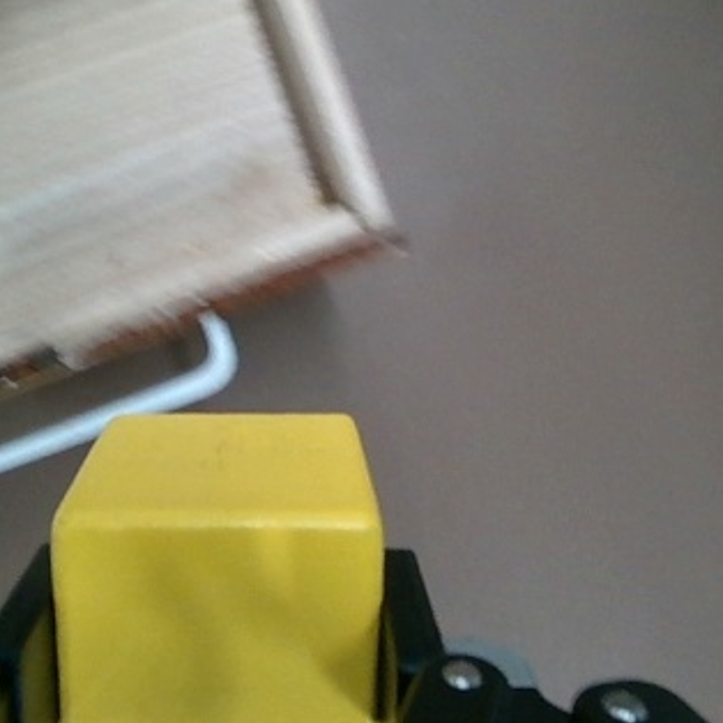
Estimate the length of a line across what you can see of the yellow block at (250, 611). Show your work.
Real size ≈ 5.0 cm
Opposite edges: (56, 611), (378, 611)
Apparent size = 378 - 56 = 322 px
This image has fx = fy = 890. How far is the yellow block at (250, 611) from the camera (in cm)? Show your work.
Distance = focal length * real size / apparent size = 890 * 5.0 / 322 = 13.8 cm
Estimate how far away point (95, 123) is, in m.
0.401
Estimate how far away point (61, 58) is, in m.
0.398
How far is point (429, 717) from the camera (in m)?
0.106
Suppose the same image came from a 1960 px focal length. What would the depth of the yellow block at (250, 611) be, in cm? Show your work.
Distance = focal length * real size / apparent size = 1960 * 5.0 / 322 = 30.4 cm
